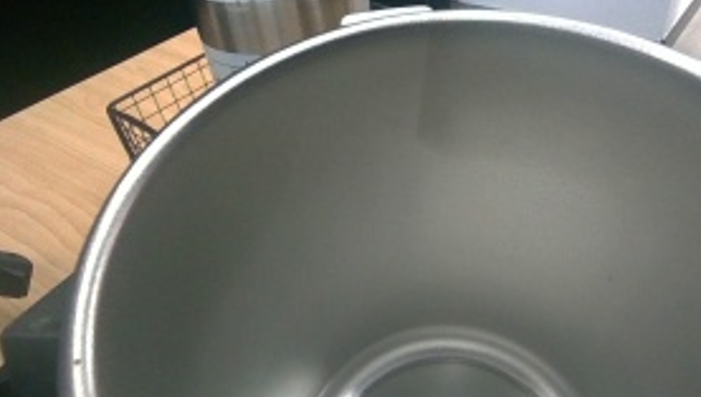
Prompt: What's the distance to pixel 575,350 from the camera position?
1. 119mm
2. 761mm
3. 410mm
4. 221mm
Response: 1

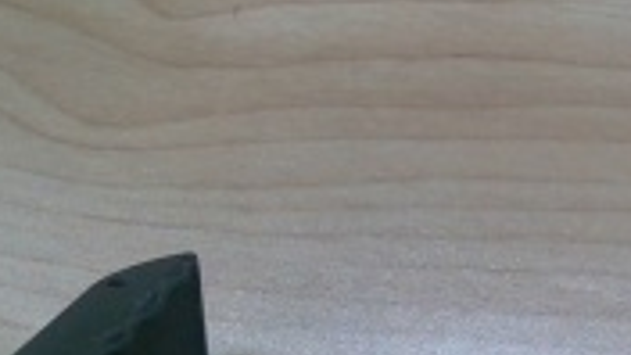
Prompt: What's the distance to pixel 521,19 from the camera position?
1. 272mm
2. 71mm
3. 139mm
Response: 3

